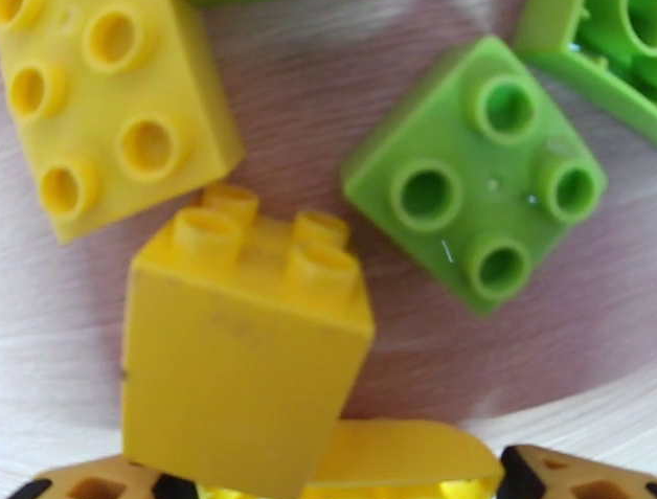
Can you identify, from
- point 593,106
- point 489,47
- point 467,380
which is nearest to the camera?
point 489,47

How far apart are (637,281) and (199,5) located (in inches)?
4.42

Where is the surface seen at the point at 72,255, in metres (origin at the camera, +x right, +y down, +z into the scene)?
(-0.055, 0.001, 0.082)

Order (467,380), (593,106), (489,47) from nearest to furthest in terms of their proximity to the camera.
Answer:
(489,47) < (593,106) < (467,380)

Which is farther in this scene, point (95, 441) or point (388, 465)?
point (95, 441)

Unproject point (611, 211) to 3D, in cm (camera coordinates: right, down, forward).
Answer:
(6.2, -0.8, 8.1)

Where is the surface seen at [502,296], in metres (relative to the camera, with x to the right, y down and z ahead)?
(0.025, 0.007, 0.060)

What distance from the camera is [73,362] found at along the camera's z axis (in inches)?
3.60

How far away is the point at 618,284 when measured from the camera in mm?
88

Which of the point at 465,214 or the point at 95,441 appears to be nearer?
the point at 465,214

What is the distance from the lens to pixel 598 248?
0.277 feet

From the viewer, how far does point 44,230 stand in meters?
0.080

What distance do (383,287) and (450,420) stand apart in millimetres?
42

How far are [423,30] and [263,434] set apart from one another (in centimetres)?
7.1

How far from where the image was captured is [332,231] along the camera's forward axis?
0.070 meters

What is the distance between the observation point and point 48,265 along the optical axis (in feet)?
0.270

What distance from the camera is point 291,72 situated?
7.1cm

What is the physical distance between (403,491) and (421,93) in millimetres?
79

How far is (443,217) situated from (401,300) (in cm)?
3.4

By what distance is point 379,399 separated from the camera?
96 mm

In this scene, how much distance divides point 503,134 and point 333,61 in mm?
33

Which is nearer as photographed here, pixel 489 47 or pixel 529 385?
pixel 489 47

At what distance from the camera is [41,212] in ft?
0.256
